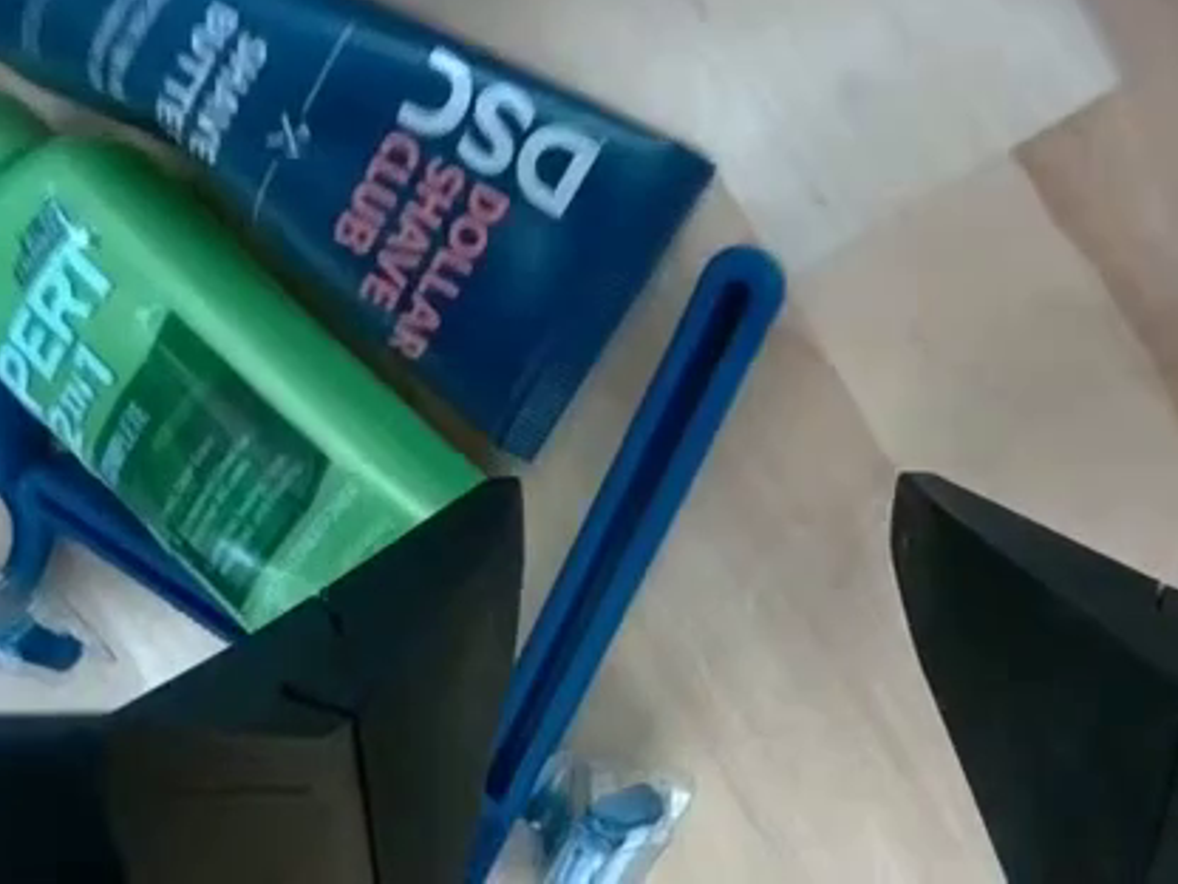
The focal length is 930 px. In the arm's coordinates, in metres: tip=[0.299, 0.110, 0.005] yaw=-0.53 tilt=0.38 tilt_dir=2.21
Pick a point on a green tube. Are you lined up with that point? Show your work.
Green tube: at (165, 403)
Going straight down, the gripper lands at: (750, 500)
Offset right in the picture ≈ -0.069 m
Offset up in the picture ≈ 0.013 m
Picture right, in the arm's axes = (cos(yaw), sin(yaw)) = (cos(-0.53), sin(-0.53)) = (0.863, -0.506)
Picture up, in the arm's axes = (-sin(yaw), cos(yaw)) = (0.506, 0.863)
Move = offset right × picture right + offset up × picture up = -0.069 × (0.863, -0.506) + 0.013 × (0.506, 0.863) = (-0.053, 0.046) m
New position = tip + move = (0.299, 0.110) + (-0.053, 0.046) = (0.246, 0.156) m
Distance to move = √((-0.053)² + 0.046²) = 0.070 m
Lined up (within 0.02 m)? 0.070 ≥ 0.02, so no
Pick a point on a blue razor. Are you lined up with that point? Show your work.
Blue razor: at (621, 545)
Going straight down, the gripper lands at: (750, 500)
Offset right in the picture ≈ -0.014 m
Offset up in the picture ≈ -0.004 m
Picture right, in the arm's axes = (cos(yaw), sin(yaw)) = (cos(-0.53), sin(-0.53)) = (0.863, -0.506)
Picture up, in the arm's axes = (-sin(yaw), cos(yaw)) = (0.506, 0.863)
Move = offset right × picture right + offset up × picture up = -0.014 × (0.863, -0.506) + (-0.004) × (0.506, 0.863) = (-0.014, 0.004) m
New position = tip + move = (0.299, 0.110) + (-0.014, 0.004) = (0.285, 0.114) m
Distance to move = √((-0.014)² + 0.004²) = 0.015 m
Lined up (within 0.02 m)? 0.015 < 0.02, so yes
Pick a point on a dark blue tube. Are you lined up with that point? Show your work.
Dark blue tube: at (307, 148)
Going straight down, the gripper lands at: (750, 500)
Offset right in the picture ≈ -0.048 m
Offset up in the picture ≈ 0.044 m
Picture right, in the arm's axes = (cos(yaw), sin(yaw)) = (cos(-0.53), sin(-0.53)) = (0.863, -0.506)
Picture up, in the arm's axes = (-sin(yaw), cos(yaw)) = (0.506, 0.863)
Move = offset right × picture right + offset up × picture up = -0.048 × (0.863, -0.506) + 0.044 × (0.506, 0.863) = (-0.019, 0.062) m
New position = tip + move = (0.299, 0.110) + (-0.019, 0.062) = (0.280, 0.172) m
Distance to move = √((-0.019)² + 0.062²) = 0.065 m
Lined up (within 0.02 m)? 0.065 ≥ 0.02, so no
